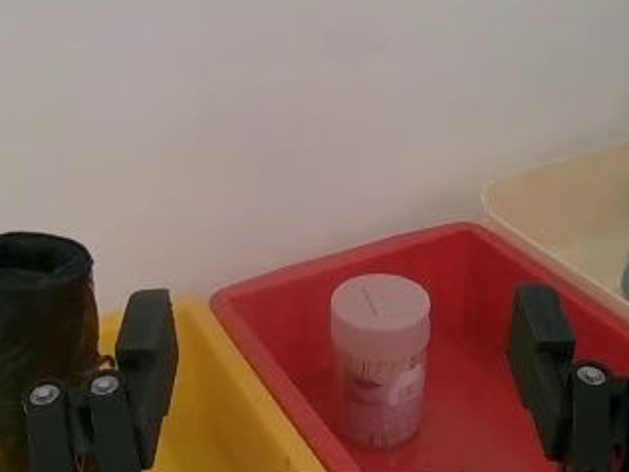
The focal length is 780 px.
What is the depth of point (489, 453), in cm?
42.8
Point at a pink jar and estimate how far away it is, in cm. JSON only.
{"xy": [381, 312], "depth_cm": 39.8}
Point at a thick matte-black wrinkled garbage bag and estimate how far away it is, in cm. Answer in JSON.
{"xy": [24, 294], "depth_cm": 26.6}
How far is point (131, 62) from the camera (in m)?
0.441
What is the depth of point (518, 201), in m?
0.575
